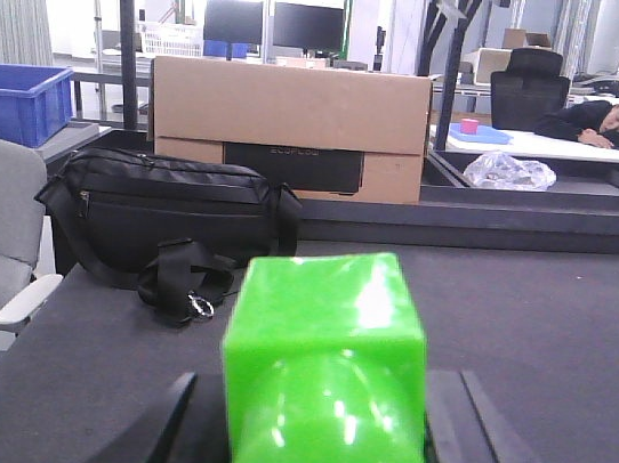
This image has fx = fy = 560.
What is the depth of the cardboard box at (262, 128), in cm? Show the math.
True span ≈ 44.0 cm
Opposite edges: (154, 119), (425, 142)
Span in pixels = sqrt((425 - 154)^2 + (142 - 119)^2) = 272 px
Depth = focal length * true span / span in pixels = 560 * 44.0 / 272 = 90.6 cm
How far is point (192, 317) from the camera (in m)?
0.682
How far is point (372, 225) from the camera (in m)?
0.958
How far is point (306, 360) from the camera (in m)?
0.082
